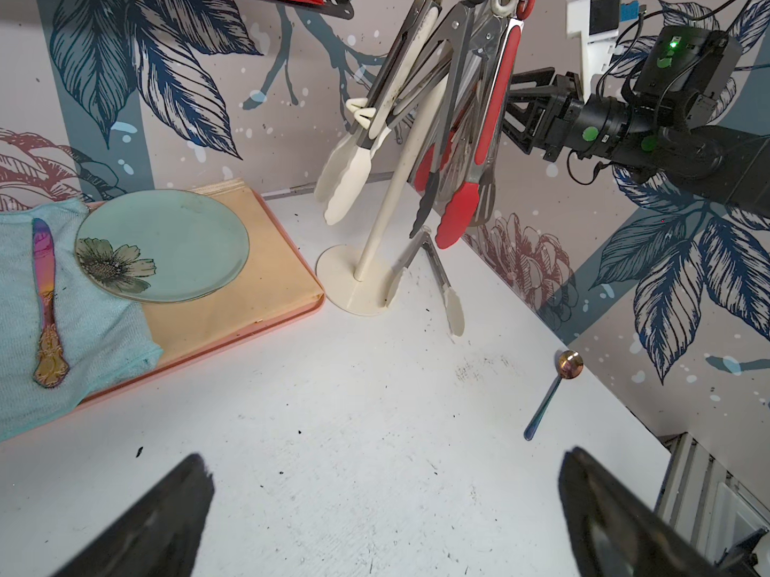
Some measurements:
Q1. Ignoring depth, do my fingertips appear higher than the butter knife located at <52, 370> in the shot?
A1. no

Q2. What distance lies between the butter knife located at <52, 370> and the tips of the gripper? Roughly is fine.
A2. ~0.41 m

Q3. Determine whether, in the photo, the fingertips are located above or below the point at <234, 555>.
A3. above

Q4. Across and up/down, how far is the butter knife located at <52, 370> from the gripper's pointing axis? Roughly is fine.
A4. left by 0.32 m, down by 0.16 m

